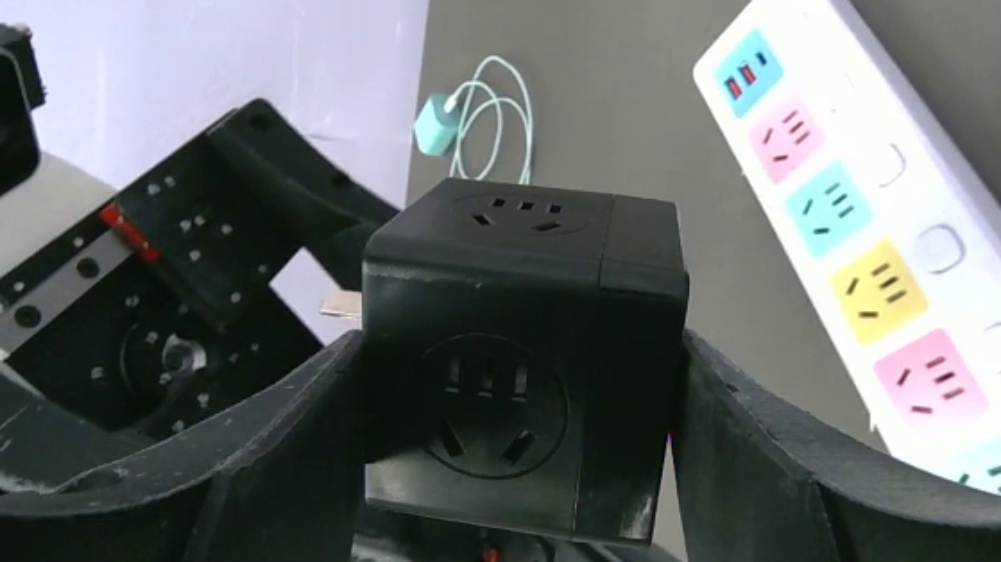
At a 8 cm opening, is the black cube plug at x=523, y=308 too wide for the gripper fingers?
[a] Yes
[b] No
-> [b] No
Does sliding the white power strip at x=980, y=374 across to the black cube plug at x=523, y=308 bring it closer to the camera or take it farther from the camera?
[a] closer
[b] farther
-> [a] closer
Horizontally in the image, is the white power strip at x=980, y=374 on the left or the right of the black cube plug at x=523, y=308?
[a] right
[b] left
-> [a] right
